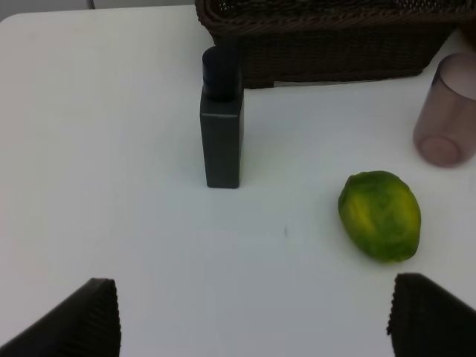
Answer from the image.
(1) position of the bottle wrt camera, x right, y down, z forward, units centimeters?
Solution: [-1.1, -4.0, 37.2]
(2) Provide the 3D position vector of the cup in the camera's frame, axes x right, y down, z forward, in centimeters.
Solution: [19.4, -5.2, 42.3]
(3) Give the citrus's coordinates in the camera frame, in centimeters, with axes x right, y down, z forward.
Solution: [11.9, 3.4, 37.9]
